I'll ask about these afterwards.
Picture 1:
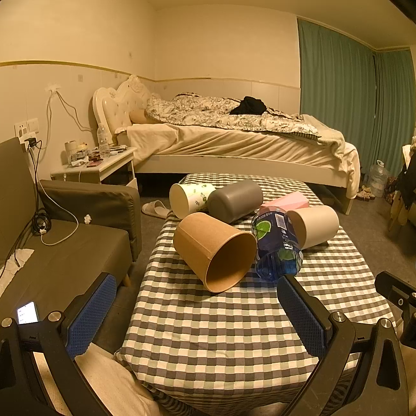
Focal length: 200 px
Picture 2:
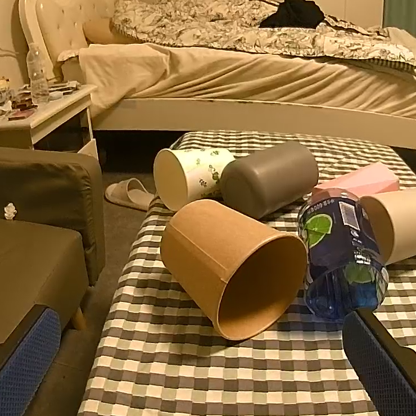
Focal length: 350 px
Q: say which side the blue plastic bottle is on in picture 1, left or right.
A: Right
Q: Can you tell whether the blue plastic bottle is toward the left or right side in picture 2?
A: Right
